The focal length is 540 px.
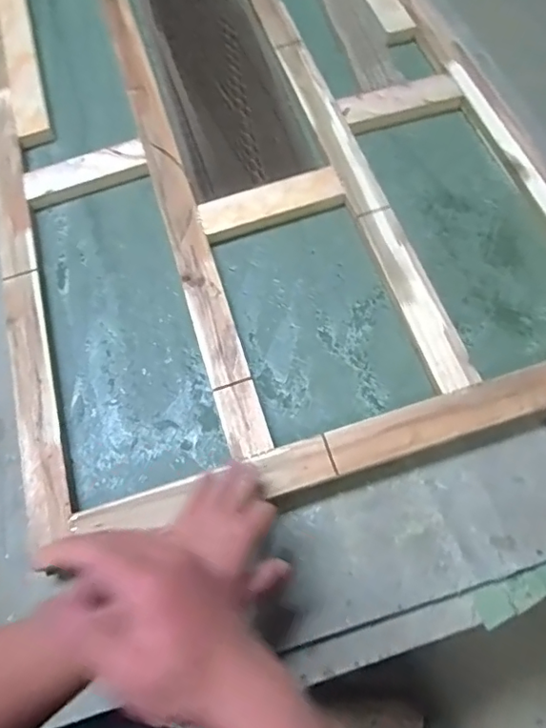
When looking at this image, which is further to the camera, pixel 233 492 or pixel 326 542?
pixel 326 542

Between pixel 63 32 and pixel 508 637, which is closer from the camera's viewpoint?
pixel 63 32

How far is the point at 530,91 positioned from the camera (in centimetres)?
223.7

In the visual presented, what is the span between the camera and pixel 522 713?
4.103ft

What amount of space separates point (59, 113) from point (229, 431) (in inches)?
25.87

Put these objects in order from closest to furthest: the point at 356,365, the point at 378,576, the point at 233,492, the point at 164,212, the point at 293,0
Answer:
the point at 233,492 < the point at 378,576 < the point at 356,365 < the point at 164,212 < the point at 293,0

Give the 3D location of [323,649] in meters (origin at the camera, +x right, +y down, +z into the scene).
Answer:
(0.057, 0.323, 0.645)

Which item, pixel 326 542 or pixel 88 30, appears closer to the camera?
pixel 326 542

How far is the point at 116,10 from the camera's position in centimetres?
98.7

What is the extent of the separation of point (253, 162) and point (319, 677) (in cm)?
69.6

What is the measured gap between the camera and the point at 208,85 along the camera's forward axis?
89.2 centimetres

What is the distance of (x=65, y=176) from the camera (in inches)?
32.99

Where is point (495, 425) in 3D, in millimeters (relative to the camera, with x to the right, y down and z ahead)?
(264, 71, 659)

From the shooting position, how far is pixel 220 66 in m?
0.909

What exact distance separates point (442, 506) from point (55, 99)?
0.907 meters

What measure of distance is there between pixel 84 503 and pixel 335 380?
1.144 ft

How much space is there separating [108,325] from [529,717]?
123.4 cm

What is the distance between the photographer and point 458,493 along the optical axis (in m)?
0.673

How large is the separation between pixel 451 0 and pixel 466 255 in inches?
86.24

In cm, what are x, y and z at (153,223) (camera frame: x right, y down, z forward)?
(-18.1, -21.5, 80.1)

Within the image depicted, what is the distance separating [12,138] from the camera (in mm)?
876

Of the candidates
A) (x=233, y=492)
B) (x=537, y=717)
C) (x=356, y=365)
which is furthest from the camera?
(x=537, y=717)

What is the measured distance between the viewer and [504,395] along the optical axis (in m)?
0.668
